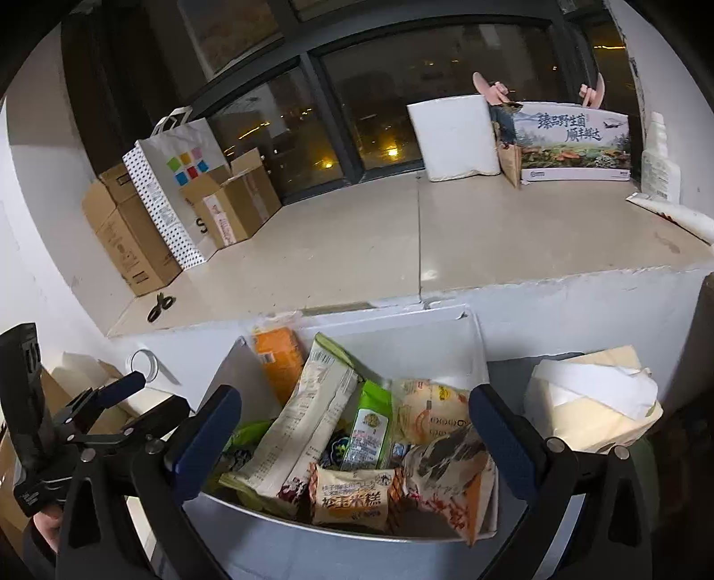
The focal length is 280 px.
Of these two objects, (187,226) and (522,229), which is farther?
(187,226)

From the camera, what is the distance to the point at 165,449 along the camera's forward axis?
0.201 ft

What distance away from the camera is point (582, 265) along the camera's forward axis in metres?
0.214

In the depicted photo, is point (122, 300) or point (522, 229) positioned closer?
point (522, 229)

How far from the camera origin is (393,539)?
4.68 inches

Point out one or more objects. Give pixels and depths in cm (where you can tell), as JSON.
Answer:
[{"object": "white open box", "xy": [476, 345], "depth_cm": 22.4}, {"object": "orange pack", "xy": [279, 362], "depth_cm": 31.2}, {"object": "tissue box", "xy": [592, 405]}, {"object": "yellow fried corn cake pack", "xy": [353, 498], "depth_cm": 17.3}]

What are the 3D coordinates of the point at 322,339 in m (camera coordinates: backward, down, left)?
(-0.304, 0.034, 0.033)

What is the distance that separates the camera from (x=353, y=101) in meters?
0.582

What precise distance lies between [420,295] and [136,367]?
2.112ft

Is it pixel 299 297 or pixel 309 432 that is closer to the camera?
pixel 309 432

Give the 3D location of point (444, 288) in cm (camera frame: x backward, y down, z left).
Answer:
(-26.5, -2.0, -9.2)

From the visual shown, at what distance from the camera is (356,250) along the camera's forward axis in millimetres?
392

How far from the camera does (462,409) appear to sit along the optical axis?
0.875 feet

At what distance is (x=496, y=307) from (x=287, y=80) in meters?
0.778

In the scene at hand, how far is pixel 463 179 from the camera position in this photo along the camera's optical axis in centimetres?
49.7

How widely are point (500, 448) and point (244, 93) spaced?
93.7 cm

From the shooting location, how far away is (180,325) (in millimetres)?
418

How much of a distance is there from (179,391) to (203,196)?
0.536m
